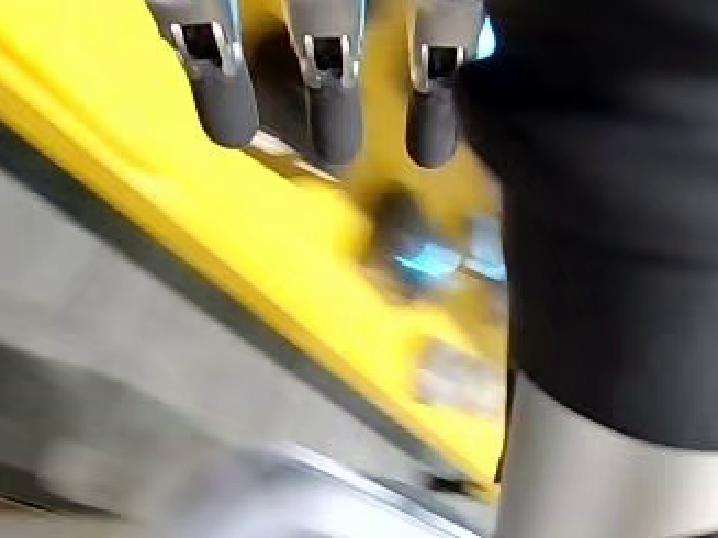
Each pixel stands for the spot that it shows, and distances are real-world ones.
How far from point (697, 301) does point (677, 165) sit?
0.013 metres

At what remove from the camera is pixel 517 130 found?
2.45 inches

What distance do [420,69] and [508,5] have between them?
94 mm

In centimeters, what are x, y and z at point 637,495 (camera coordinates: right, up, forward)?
(3.1, -2.5, 6.9)

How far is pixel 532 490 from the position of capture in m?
0.079

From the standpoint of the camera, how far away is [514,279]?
0.073m

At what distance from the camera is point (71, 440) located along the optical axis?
61.3cm

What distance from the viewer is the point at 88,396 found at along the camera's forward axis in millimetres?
630

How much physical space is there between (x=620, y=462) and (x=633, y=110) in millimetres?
37

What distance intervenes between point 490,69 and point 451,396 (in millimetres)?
728

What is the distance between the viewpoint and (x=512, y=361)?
8.2 centimetres

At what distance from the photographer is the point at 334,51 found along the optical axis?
15.6cm

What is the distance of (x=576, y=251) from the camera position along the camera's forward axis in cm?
6.2

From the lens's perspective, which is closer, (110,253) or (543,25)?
(543,25)

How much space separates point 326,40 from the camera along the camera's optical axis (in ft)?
0.502

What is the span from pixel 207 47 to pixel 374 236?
0.497 m

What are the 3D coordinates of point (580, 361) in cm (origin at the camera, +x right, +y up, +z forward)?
(2.3, -1.0, 6.7)

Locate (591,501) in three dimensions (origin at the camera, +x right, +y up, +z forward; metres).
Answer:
(0.027, -0.027, 0.073)

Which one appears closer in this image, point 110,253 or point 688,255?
point 688,255
